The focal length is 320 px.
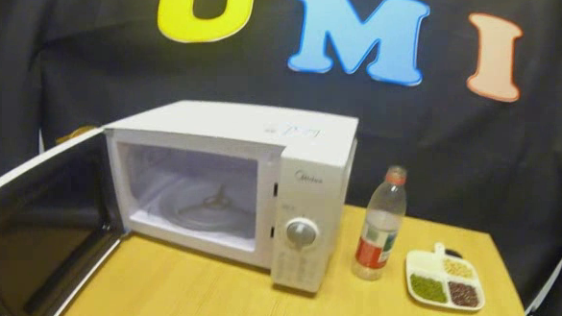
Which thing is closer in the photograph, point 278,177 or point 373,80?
point 278,177

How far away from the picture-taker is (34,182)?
307 millimetres

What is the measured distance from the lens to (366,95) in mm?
735

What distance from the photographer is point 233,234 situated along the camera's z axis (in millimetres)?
524

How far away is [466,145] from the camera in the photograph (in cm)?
69.7

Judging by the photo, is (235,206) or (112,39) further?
(112,39)

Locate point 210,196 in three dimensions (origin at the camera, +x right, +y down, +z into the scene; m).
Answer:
(-0.140, 0.084, 0.597)

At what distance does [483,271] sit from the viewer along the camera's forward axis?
0.500 m

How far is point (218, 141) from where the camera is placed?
426 millimetres

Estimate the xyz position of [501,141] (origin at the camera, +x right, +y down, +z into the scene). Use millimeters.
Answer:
(581, -90, 668)

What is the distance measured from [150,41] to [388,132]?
726mm

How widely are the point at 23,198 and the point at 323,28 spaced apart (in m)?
0.734

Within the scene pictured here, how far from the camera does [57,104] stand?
80.9 centimetres

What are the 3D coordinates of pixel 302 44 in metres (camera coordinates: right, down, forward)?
(0.052, -0.334, 0.737)

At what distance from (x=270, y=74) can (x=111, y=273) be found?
63.0cm

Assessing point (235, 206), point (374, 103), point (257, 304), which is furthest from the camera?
point (374, 103)

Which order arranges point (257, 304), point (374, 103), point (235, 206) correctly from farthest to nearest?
point (374, 103), point (235, 206), point (257, 304)

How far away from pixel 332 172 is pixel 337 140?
121mm

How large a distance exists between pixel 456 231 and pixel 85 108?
116.4cm

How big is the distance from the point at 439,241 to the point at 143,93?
3.024 ft

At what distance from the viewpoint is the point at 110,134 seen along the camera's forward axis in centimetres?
46.5

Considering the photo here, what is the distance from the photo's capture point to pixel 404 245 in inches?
23.21

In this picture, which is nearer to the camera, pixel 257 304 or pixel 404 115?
pixel 257 304
